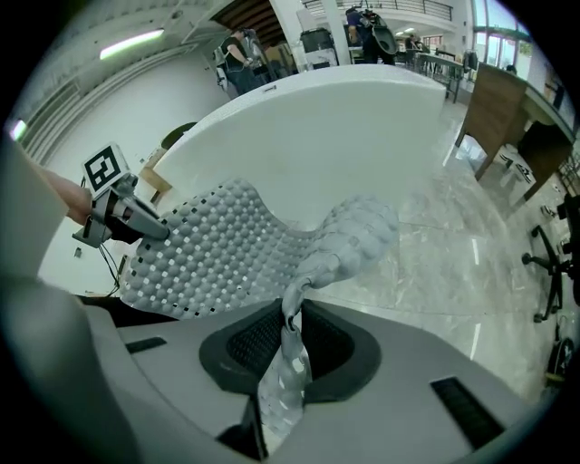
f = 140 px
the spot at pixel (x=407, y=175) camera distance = 0.30 meters
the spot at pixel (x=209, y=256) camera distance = 0.26 meters
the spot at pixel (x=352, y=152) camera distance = 0.31 meters
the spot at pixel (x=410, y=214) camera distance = 0.58 meters
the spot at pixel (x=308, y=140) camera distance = 0.32 meters
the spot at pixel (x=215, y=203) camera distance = 0.28 meters
